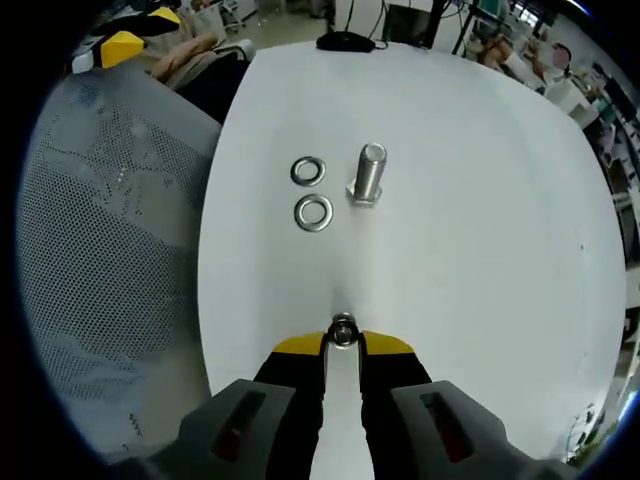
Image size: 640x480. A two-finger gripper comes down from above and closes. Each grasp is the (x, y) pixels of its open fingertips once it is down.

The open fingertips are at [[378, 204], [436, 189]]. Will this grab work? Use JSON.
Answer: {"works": false, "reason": "misses"}

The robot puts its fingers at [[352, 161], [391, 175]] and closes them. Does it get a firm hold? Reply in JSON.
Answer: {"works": true}

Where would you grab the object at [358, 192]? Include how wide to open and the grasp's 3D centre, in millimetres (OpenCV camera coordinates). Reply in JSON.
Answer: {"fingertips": [[346, 167], [392, 181]], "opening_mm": 40, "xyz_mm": [29, -55, 166]}

